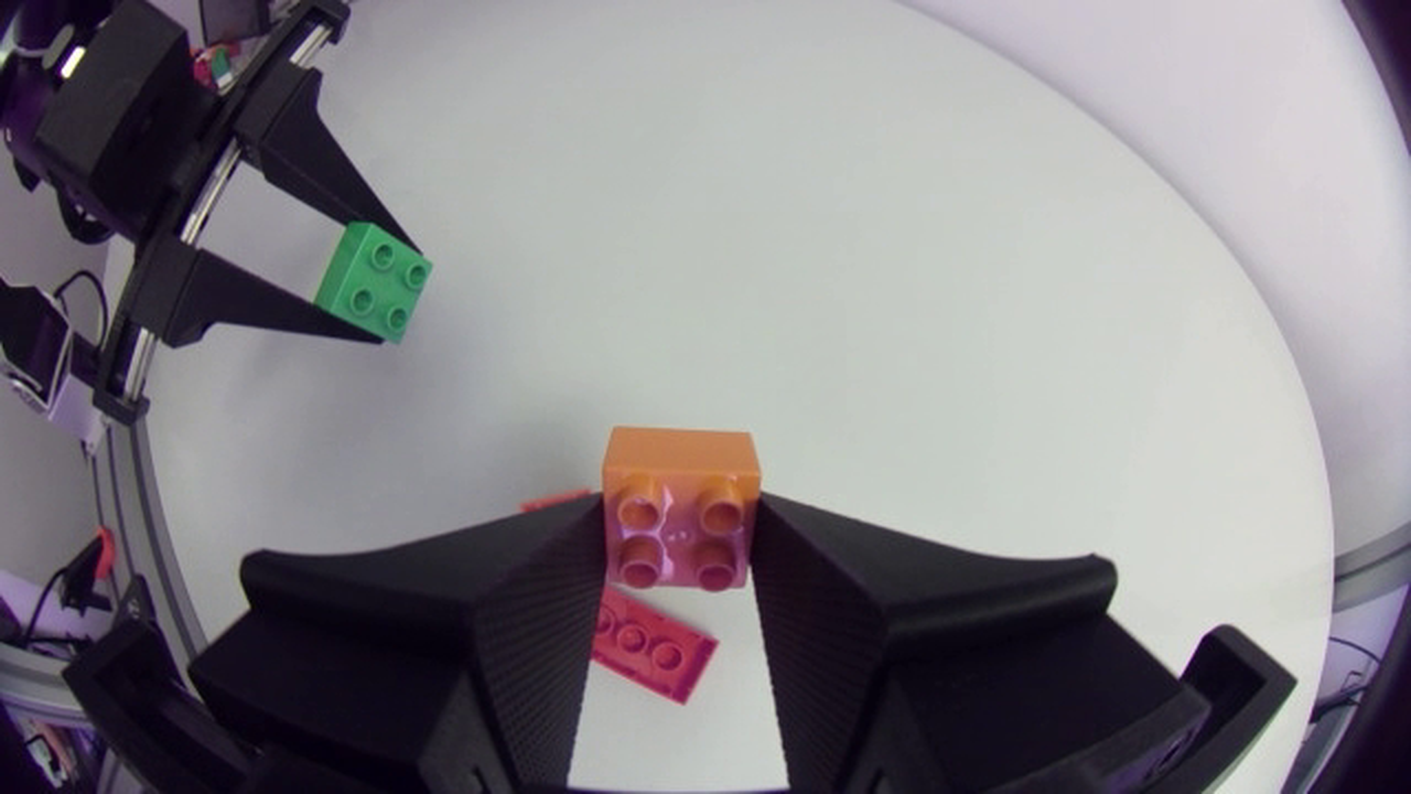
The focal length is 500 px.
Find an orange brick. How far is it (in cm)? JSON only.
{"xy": [682, 506], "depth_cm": 9.9}
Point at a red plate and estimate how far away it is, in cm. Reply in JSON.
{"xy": [647, 647], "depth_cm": 18.1}
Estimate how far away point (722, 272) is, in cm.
26.5
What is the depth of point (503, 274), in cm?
26.9
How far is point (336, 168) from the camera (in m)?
0.124
